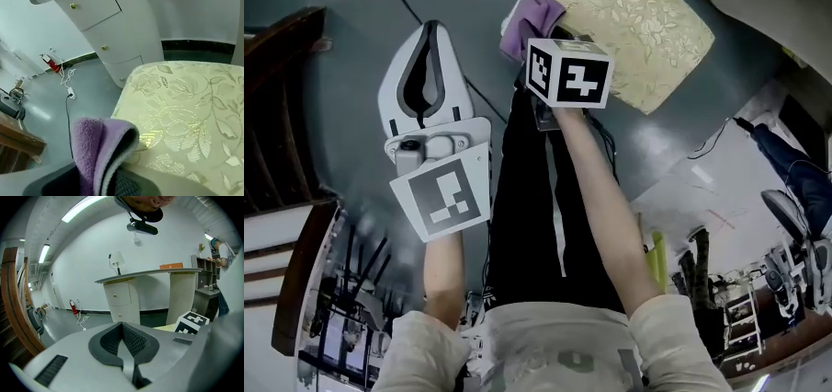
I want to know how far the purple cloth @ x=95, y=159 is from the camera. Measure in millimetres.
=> 73 mm
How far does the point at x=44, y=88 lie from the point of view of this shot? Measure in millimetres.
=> 1597 mm
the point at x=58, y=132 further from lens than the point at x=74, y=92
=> no
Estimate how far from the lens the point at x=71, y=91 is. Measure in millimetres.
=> 1029 mm
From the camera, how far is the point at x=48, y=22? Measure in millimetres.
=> 909 mm
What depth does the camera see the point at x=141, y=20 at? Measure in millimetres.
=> 383 mm
